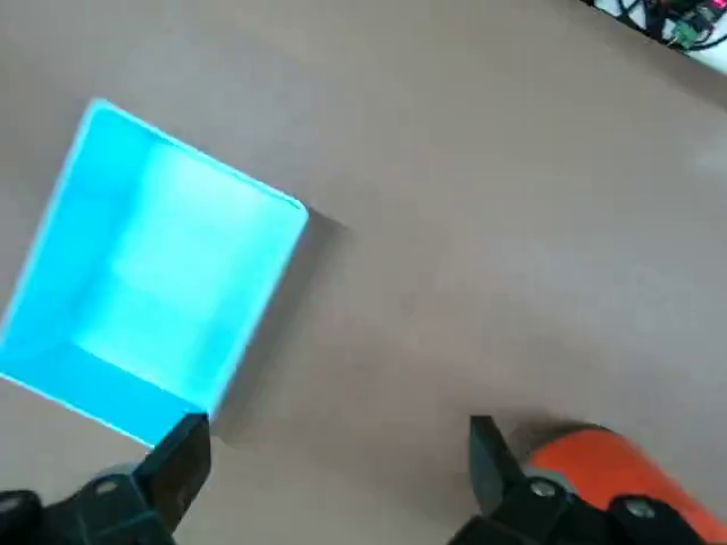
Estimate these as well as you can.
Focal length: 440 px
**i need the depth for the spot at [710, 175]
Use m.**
0.528 m.

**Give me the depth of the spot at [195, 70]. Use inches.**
20.7 in.

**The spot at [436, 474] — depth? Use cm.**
59.6 cm.

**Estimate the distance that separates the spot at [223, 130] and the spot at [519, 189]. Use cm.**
36.9 cm.

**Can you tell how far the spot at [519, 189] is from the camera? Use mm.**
537 mm.

